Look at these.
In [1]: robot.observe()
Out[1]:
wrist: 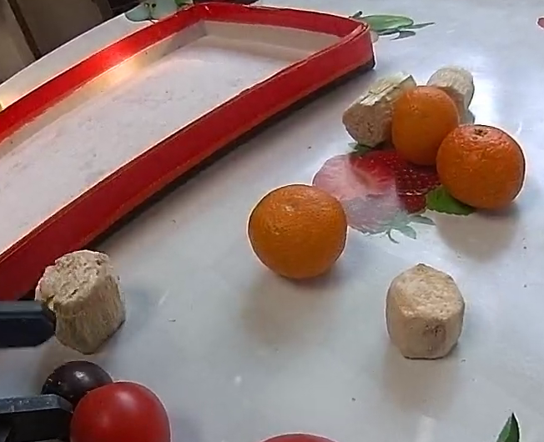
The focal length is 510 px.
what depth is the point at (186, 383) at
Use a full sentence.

The range from the camera to the point at (186, 383) is 166 mm.

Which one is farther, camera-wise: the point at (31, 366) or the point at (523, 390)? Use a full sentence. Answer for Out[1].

Ranking the point at (31, 366) and the point at (523, 390) by depth, the farther comes out as the point at (31, 366).

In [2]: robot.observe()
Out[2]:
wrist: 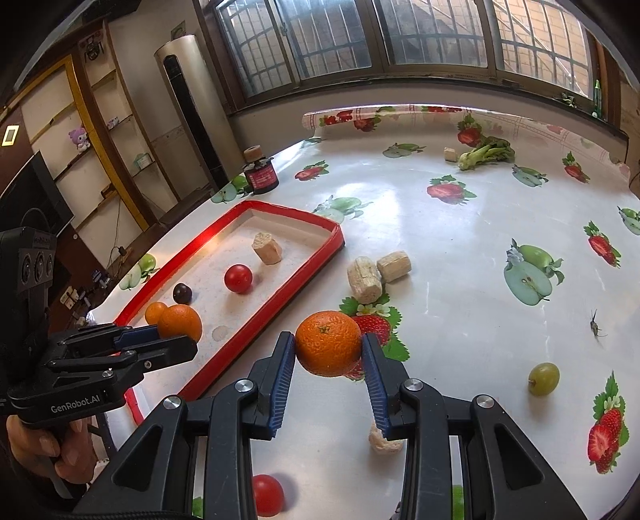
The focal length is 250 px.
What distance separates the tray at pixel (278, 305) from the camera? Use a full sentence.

Looking through the camera, the tray at pixel (278, 305) is about 225 mm away.

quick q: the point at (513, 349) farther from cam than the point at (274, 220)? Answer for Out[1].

no

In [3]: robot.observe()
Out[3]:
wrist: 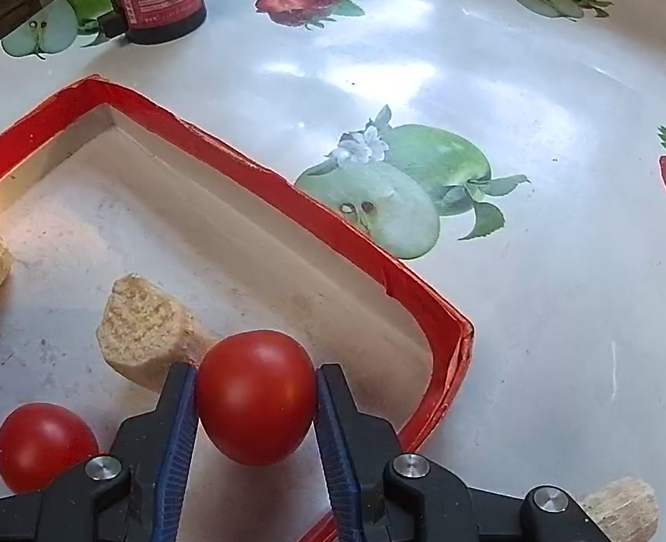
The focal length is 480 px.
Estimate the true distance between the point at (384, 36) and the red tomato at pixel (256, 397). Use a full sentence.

The real-world distance between the point at (384, 36) and the red tomato at pixel (256, 397) is approximately 225 mm.

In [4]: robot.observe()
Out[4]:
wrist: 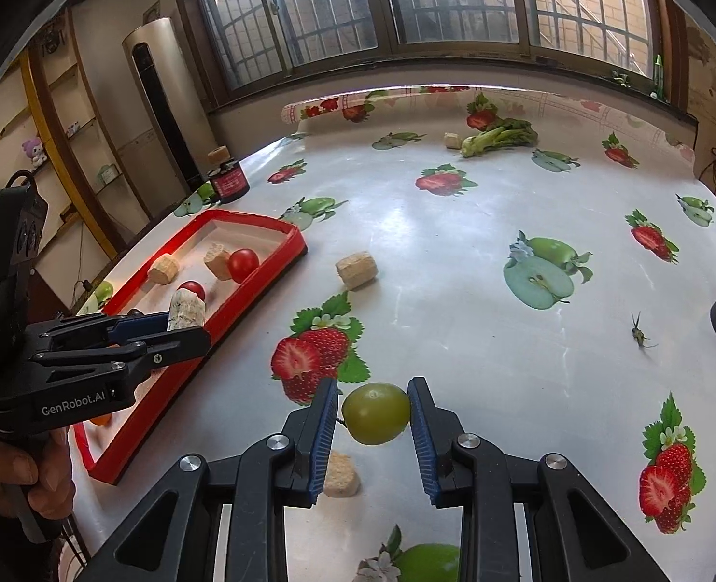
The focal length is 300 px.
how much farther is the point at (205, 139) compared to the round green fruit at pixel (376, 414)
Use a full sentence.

The point at (205, 139) sits deeper in the scene than the round green fruit at pixel (376, 414), by 1545 mm.

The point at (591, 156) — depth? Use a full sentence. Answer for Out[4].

From the look of it, the point at (591, 156) is 339 mm from the camera.

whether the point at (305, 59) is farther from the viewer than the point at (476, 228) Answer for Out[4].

yes

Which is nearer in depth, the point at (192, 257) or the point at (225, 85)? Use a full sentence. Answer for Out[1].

Between the point at (192, 257) and the point at (225, 85), the one more in the foreground is the point at (192, 257).

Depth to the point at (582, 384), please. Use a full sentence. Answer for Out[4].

Measured from the camera, the point at (582, 384) is 139 mm away.

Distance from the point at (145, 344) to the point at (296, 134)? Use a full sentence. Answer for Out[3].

The distance separating the point at (296, 134) and the point at (145, 344) is roughly 124 mm.

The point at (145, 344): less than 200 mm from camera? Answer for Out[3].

yes

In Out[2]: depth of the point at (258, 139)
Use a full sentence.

The z-distance from the camera to the point at (258, 139) is 1770 mm.

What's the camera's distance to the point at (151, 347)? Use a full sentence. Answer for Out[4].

The point at (151, 347) sits 131 mm from the camera.

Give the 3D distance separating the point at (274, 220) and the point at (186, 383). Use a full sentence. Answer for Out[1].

The distance of the point at (274, 220) from the point at (186, 383) is about 64 mm.

